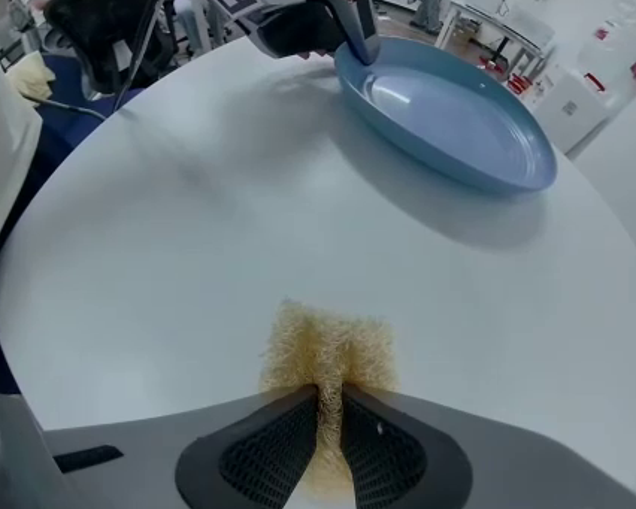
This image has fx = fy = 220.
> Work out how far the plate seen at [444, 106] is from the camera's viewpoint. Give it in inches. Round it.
Roughly 9 in.
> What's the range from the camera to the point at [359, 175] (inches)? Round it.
Roughly 6 in.
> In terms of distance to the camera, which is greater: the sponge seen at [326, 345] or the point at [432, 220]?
The point at [432, 220].
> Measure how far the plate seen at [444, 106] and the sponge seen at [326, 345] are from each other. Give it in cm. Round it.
Roughly 28 cm.
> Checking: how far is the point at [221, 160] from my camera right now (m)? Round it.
Roughly 0.16 m.
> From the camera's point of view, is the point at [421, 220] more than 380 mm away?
No.
